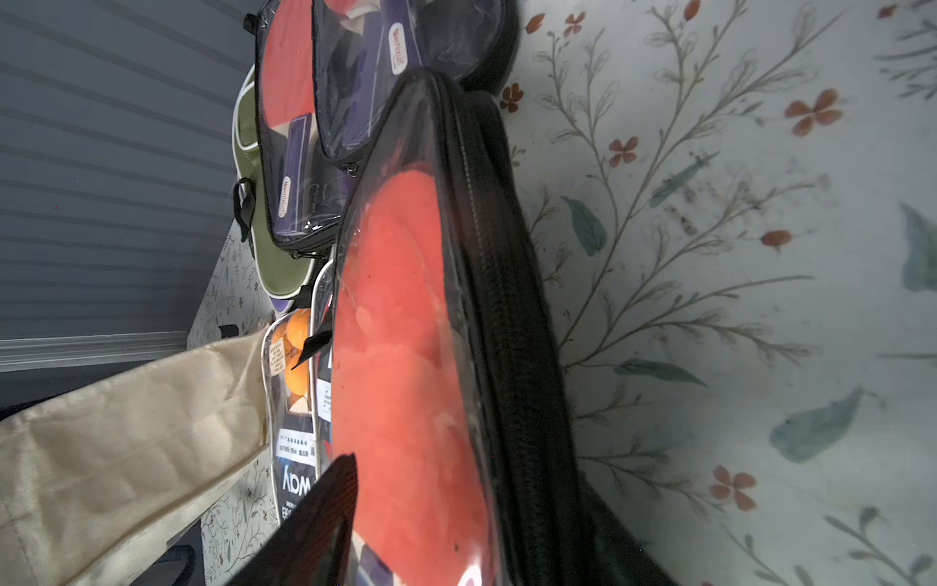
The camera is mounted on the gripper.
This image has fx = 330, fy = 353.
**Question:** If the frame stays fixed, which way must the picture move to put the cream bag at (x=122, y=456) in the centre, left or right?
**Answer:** Right

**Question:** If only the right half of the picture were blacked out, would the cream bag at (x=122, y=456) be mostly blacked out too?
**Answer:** No

